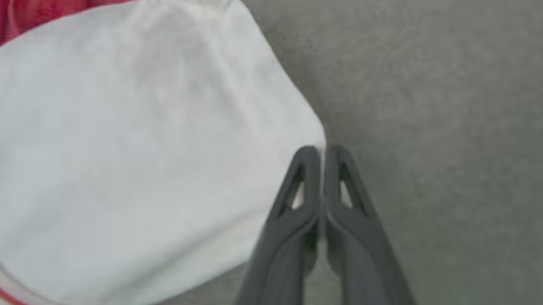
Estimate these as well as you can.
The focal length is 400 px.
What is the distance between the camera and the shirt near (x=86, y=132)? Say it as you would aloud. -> sixteen centimetres
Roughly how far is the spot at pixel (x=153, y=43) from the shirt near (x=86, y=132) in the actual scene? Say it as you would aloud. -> four centimetres
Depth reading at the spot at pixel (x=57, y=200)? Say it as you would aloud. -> sixteen centimetres
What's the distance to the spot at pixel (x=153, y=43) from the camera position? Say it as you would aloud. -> sixteen centimetres
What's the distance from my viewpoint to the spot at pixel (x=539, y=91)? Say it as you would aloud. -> thirteen centimetres
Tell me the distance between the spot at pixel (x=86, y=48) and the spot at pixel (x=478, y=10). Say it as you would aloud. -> fifteen centimetres
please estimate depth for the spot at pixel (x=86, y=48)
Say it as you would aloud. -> sixteen centimetres
